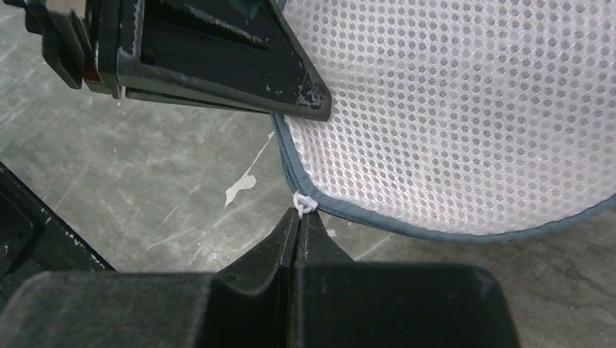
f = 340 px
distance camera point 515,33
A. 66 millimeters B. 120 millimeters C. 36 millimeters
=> B
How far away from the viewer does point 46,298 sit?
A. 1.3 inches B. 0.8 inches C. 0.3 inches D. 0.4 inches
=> A
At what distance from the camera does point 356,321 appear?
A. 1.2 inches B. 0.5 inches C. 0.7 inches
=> A
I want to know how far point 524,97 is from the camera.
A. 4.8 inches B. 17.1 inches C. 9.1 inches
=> A
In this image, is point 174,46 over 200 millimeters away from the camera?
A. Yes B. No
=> B
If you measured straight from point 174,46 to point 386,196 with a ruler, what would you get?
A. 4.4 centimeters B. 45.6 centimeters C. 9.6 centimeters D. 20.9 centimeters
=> C
